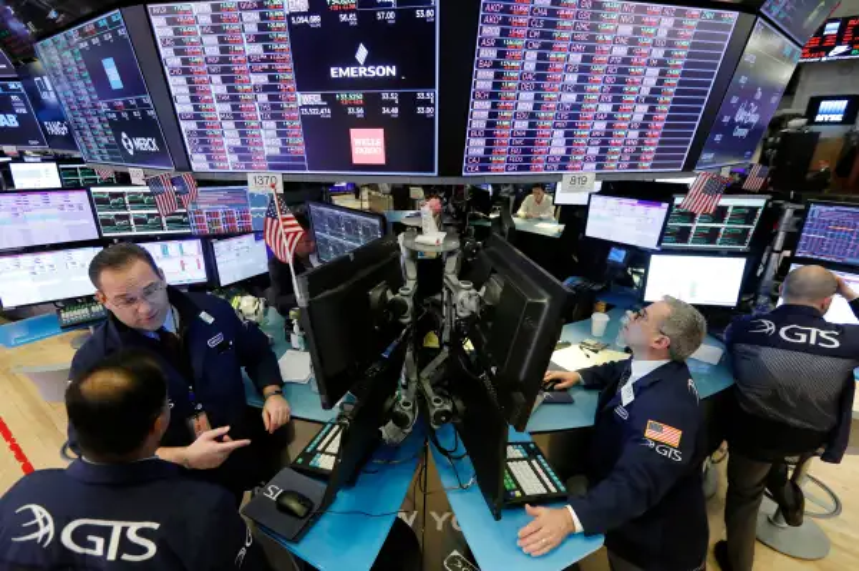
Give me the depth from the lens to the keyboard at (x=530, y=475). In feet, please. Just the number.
5

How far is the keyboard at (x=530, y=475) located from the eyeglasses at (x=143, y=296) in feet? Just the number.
4

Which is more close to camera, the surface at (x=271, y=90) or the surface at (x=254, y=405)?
surface at (x=271, y=90)

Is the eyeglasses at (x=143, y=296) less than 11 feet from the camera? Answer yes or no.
yes

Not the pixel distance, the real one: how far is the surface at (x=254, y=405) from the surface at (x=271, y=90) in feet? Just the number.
4

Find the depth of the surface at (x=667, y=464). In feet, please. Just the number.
4

